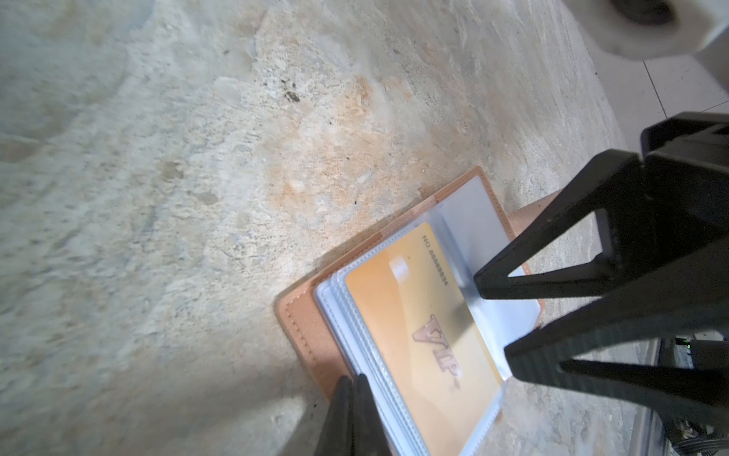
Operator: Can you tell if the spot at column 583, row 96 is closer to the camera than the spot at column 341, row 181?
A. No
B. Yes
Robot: A
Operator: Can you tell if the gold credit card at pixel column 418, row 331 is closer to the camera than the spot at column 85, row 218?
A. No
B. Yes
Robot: A
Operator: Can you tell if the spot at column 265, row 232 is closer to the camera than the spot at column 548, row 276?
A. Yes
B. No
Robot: A
